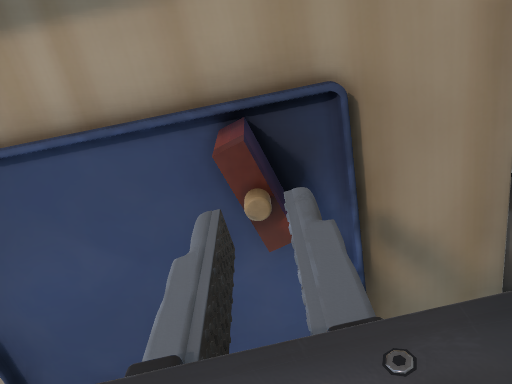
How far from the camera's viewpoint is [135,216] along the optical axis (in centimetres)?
22.5

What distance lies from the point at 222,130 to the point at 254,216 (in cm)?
5.7

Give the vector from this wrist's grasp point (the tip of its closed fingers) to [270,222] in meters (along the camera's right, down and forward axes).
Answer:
(0.006, 0.003, 0.027)

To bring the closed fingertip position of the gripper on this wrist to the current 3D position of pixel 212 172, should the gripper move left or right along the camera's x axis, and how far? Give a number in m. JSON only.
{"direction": "left", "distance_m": 0.026}

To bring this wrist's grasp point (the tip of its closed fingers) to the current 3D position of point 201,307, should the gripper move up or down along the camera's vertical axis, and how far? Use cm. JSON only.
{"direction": "down", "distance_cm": 1.8}

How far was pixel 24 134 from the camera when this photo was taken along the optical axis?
0.680 ft

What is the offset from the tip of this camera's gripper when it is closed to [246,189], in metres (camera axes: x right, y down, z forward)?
(-0.005, -0.013, 0.019)

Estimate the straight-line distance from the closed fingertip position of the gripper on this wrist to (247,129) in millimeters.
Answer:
58

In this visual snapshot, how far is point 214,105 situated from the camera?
0.643ft

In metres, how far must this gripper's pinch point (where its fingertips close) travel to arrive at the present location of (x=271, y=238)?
0.033

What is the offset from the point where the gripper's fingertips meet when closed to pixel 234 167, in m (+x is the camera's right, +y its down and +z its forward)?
(-0.010, -0.022, 0.015)

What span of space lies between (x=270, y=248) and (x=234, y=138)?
0.184ft

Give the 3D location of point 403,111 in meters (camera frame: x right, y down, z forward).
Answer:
(0.080, -0.044, 0.206)

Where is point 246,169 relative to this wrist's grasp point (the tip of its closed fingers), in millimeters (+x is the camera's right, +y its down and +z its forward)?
(-5, -22, 15)

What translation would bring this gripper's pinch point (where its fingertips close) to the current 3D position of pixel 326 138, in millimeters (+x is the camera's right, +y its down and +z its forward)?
(38, -41, 55)

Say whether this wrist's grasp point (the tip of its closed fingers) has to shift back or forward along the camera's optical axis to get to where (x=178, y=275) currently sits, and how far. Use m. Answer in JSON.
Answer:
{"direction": "back", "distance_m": 0.039}

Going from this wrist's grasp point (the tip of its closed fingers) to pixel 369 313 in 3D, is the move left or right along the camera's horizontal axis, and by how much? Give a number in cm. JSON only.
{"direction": "right", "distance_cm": 2.3}

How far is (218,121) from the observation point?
7.97 inches

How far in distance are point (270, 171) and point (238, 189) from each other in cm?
3.4

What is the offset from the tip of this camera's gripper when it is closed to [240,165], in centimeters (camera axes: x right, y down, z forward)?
(-0.8, -2.3, 1.4)
